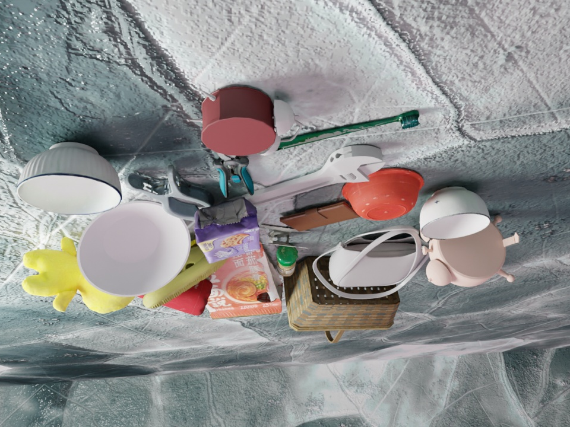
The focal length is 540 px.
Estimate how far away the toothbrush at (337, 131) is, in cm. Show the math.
Edges: (278, 146), (418, 117)
True size parallel to the image plane ≈ 18.1 cm
Apparent size = √((418 - 278)² + (146 - 117)²) = 143 px
Depth = focal length × true size / apparent size = 540 × 18.1 / 143 = 68.3 cm
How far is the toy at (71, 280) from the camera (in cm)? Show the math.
Edges: (23, 257), (133, 297)
True size parallel to the image plane ≈ 20.0 cm
Apparent size = √((133 - 23)² + (297 - 257)²) = 117 px
Depth = focal length × true size / apparent size = 540 × 20.0 / 117 = 92.3 cm
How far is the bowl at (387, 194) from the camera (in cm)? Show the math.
Edges: (352, 207), (423, 178)
True size parallel to the image plane ≈ 12.1 cm
Apparent size = √((423 - 352)² + (207 - 178)²) = 77 px
Depth = focal length × true size / apparent size = 540 × 12.1 / 77 = 84.9 cm
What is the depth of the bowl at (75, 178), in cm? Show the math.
Edges: (17, 186), (120, 186)
True size parallel to the image plane ≈ 12.9 cm
Apparent size = 120 - 17 = 103 px
Depth = focal length × true size / apparent size = 540 × 12.9 / 103 = 67.6 cm
